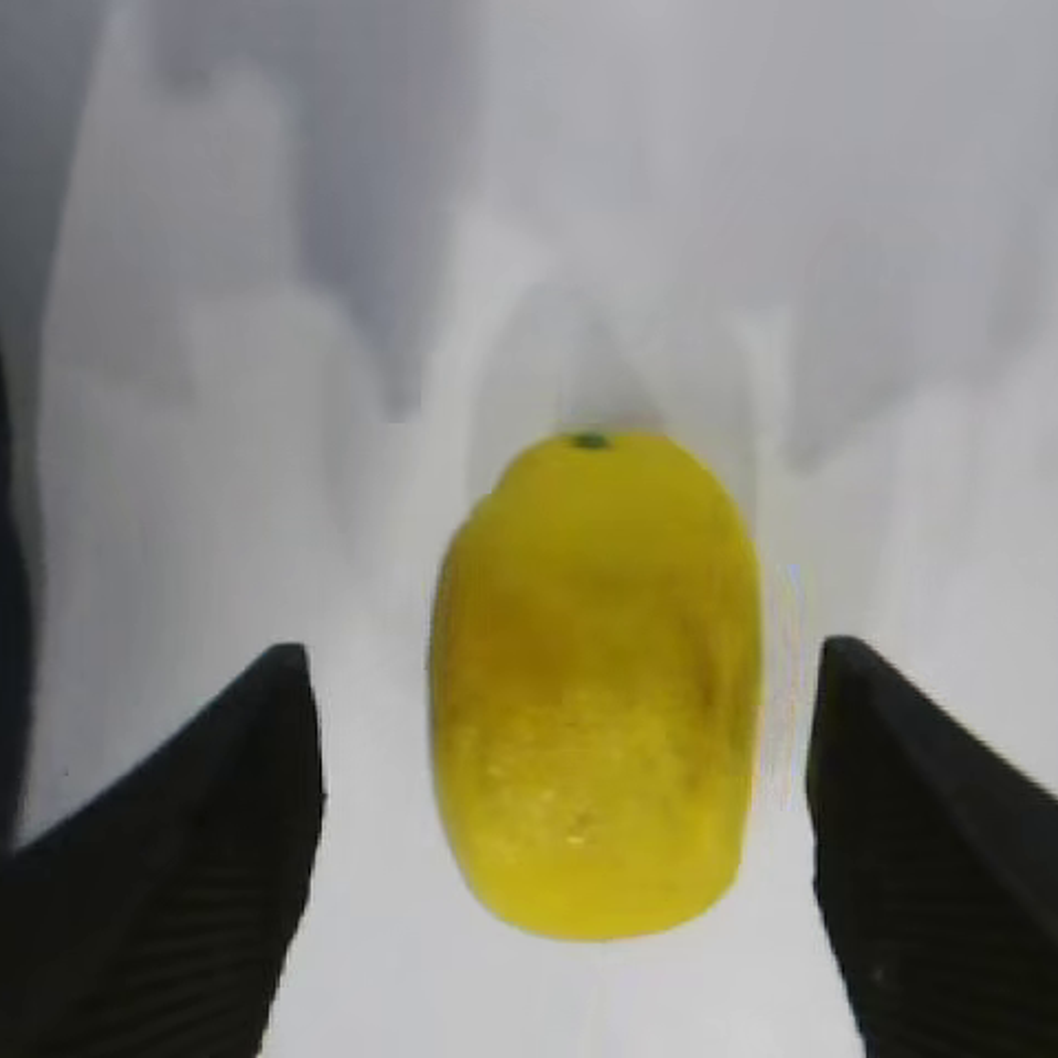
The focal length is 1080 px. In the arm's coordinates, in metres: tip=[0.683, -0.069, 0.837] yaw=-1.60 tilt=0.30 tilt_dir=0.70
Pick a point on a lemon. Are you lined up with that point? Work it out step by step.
Lemon: at (594, 633)
Going straight down, the gripper lands at: (578, 668)
Offset right in the image ~ 0.001 m
Offset up in the image ~ 0.004 m
Image right, in the arm's axes = (cos(yaw), sin(yaw)) = (cos(-1.60), sin(-1.60)) = (-0.029, -1.000)
Image up, in the arm's axes = (-sin(yaw), cos(yaw)) = (1.000, -0.029)
Move = offset right * image right + offset up * image up = 0.001 * (-0.029, -1.000) + 0.004 * (1.000, -0.029) = (0.004, -0.001) m
Goal = tip + move = (0.683, -0.069) + (0.004, -0.001) = (0.687, -0.070) m
Distance to move = sqrt(0.004**2 + (-0.001)**2) = 0.004 m
Lined up (within 0.02 m)? 0.004 < 0.02, so yes
